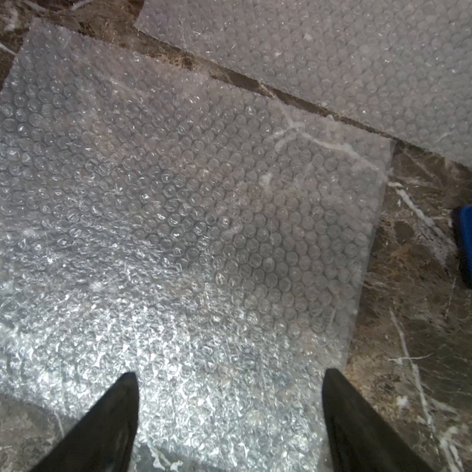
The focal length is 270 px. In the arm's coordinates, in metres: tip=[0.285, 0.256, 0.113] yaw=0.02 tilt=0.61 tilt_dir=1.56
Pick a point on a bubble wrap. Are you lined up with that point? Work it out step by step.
Bubble wrap: at (159, 231)
Spot straight below the gripper: (227, 329)
Error right in the image: about -0.054 m
Error up in the image: about 0.067 m
Image right, in the arm's axes = (cos(yaw), sin(yaw)) = (cos(0.02), sin(0.02)) = (1.000, 0.020)
Image up, in the arm's axes = (-sin(yaw), cos(yaw)) = (-0.020, 1.000)
Move = error right * image right + error up * image up = -0.054 * (1.000, 0.020) + 0.067 * (-0.020, 1.000) = (-0.055, 0.066) m
New position = tip + move = (0.285, 0.256) + (-0.055, 0.066) = (0.230, 0.322) m
Distance to move = sqrt((-0.055)^2 + 0.066^2) = 0.086 m
Lined up (within 0.02 m)? 0.086 >= 0.02, so no
